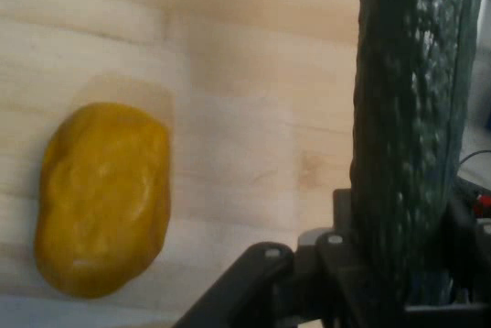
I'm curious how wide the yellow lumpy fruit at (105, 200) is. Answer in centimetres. around 6.1 centimetres
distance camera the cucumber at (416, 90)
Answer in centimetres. around 13.9 centimetres
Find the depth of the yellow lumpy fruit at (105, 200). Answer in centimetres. around 25.6 centimetres
